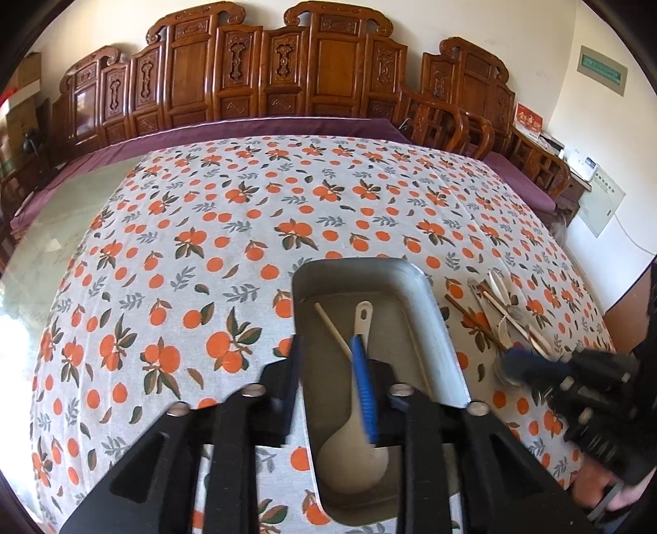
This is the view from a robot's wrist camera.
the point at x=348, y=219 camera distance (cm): 34.5
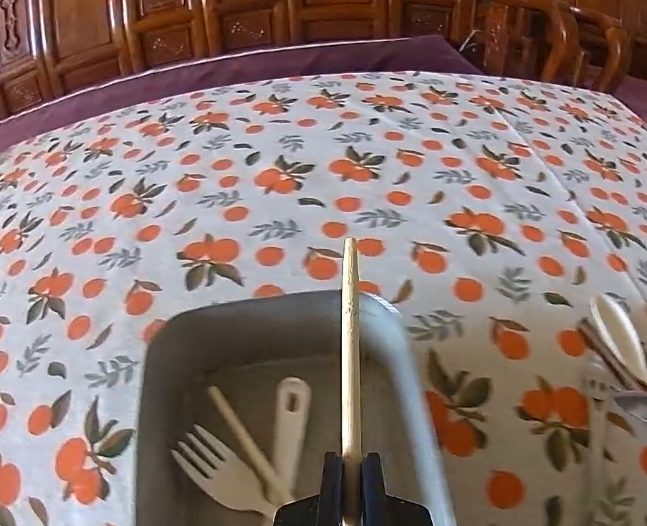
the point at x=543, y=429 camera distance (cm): 20.7
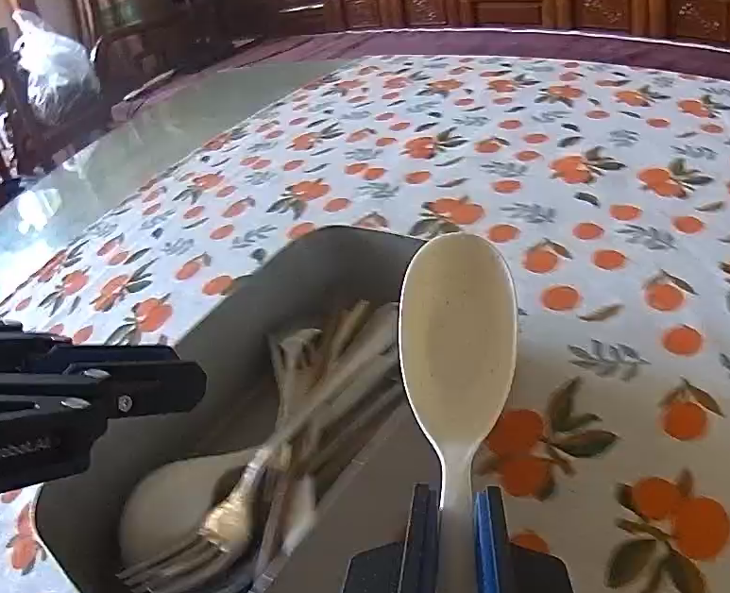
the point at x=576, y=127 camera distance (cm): 46.4
